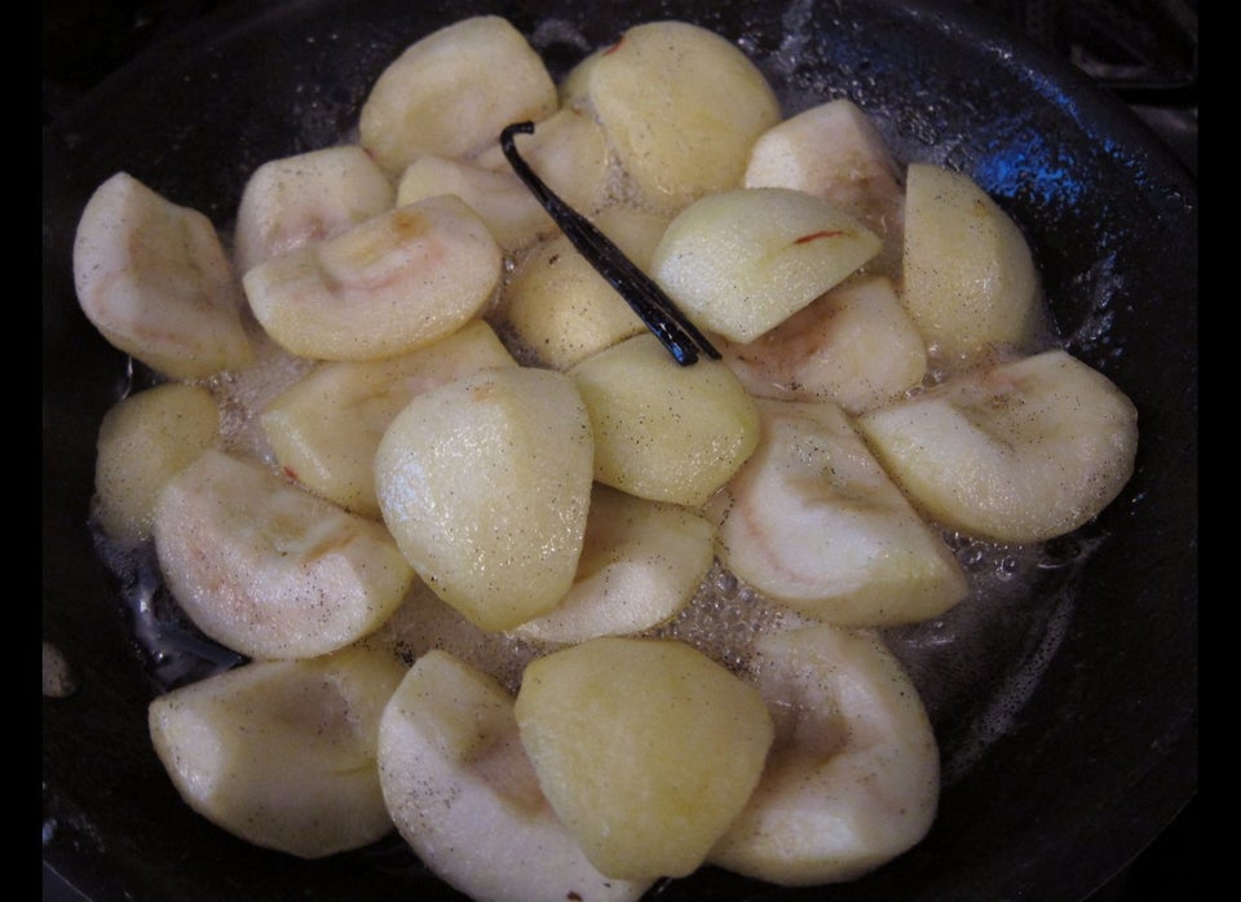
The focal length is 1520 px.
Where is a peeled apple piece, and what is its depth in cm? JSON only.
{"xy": [1012, 446], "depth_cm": 37.7}
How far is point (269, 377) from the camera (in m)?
0.42
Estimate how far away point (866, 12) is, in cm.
45.7
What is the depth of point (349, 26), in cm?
46.7
